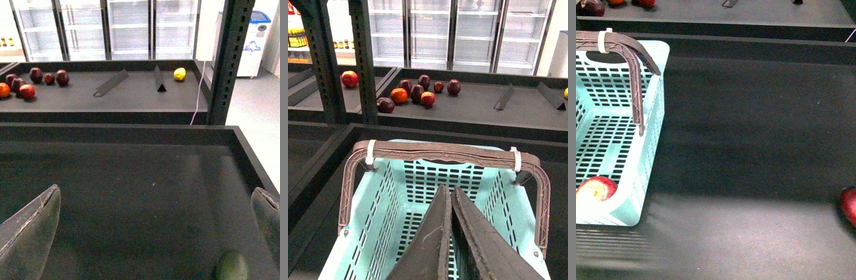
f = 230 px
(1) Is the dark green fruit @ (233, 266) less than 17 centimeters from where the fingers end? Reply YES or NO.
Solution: NO
